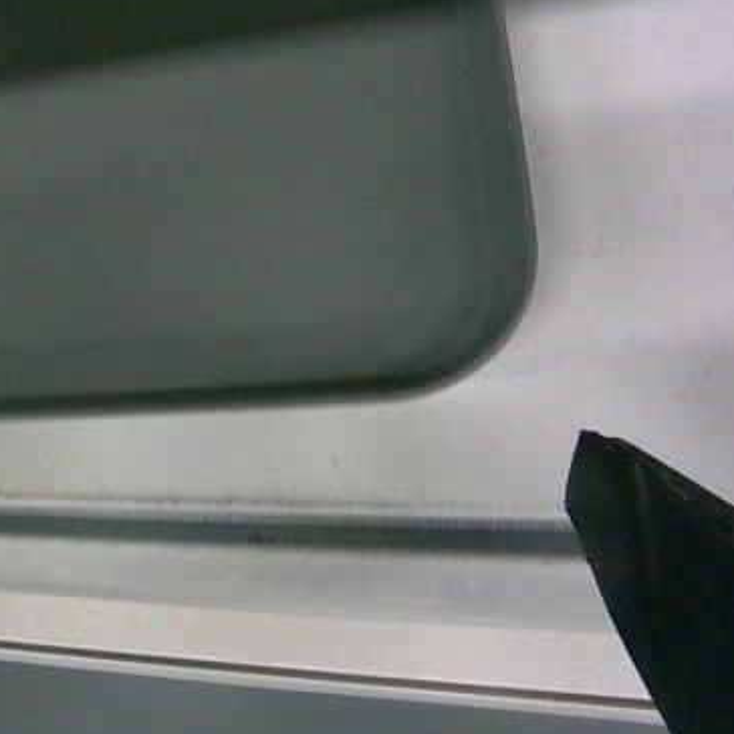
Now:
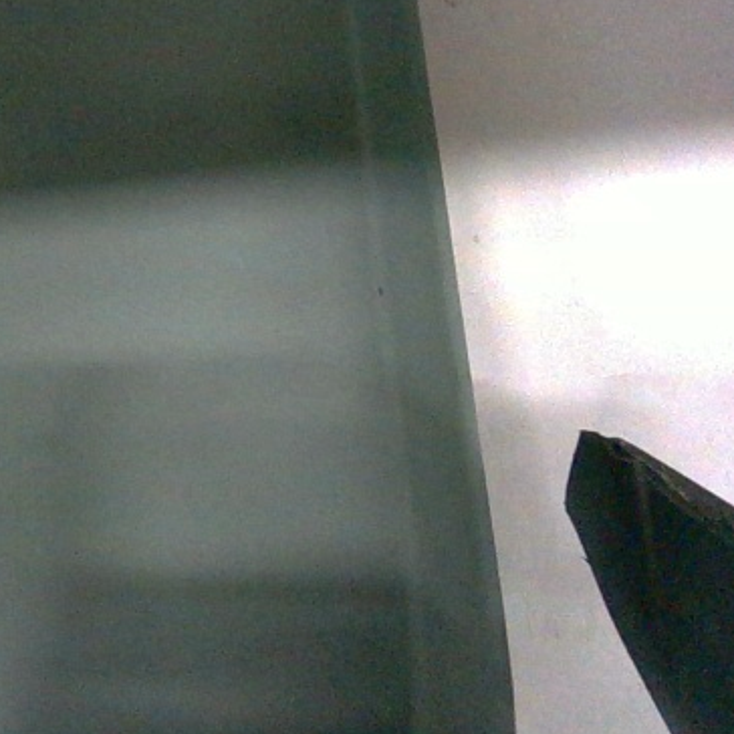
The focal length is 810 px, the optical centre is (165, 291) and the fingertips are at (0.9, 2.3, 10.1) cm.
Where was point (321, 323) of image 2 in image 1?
[426, 98]
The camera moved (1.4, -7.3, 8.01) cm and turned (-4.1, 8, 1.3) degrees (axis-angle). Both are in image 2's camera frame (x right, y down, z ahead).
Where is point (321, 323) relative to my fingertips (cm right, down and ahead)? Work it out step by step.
Match in image 1: (426, 98)
Lens distortion: small
Without the rotation = (426, 98) rotated by (4.1, -8, -1.3) degrees = (305, 39)
Parallax in y = 39 - 323 = -284 px
Pixels from centre = 39 - 291 = -252 px
Depth = (focal length * move down - pixels from centre * move ahead) / parallax = (810 * (-7.3) - (-252) * 8.01) / (-284) = (-5913 - (-2018.52)) / (-284) = -3894.48 / (-284) = 13.7 cm
Right of the camera = (x - centre x) * depth / focal length = (321 - 165) * 13.7 / 810 = 2.6 cm
Down from the camera = (y - centre y) * depth / focal length = (323 - 291) * 13.7 / 810 = 0.5 cm
From the fingertips = (right, down, depth) - fingertips = (2.6, 0.5, 13.7) - (0.9, 2.3, 10.1) = (1.7, -1.8, 3.6) cm
Between the fingers? no
